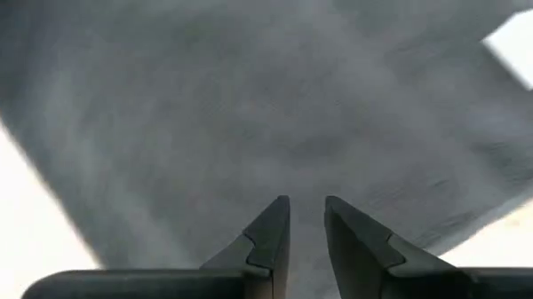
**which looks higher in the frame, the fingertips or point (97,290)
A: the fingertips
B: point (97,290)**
A

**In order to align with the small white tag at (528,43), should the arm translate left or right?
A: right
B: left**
A

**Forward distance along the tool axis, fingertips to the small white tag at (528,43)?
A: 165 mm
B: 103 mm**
B

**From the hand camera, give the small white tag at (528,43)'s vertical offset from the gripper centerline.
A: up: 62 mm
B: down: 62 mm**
A

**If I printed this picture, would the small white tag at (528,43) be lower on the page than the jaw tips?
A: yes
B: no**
B

